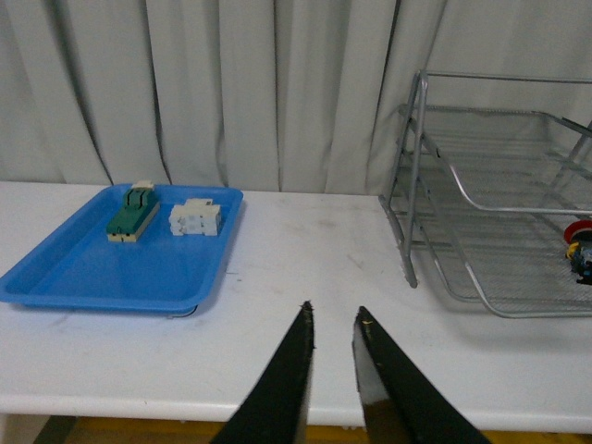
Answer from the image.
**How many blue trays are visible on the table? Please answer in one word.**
One

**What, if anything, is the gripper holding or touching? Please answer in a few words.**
Nothing; it is empty.

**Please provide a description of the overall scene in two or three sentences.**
A white tabletop stands in front of a pale, pleated curtain, with a shallow blue tray on the left holding a green object and a white object. On the right is a silver wire-mesh rack with two tiers, and a partly visible red and black item rests in it at the edge of the view. The tips of a dark gripper appear at the bottom.

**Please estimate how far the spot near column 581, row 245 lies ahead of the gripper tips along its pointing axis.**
243 mm

